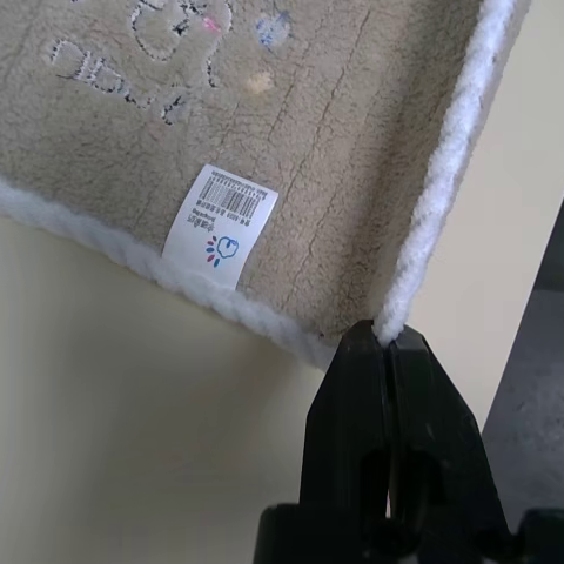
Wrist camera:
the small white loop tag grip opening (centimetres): 2.5
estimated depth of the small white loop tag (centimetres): 14.5
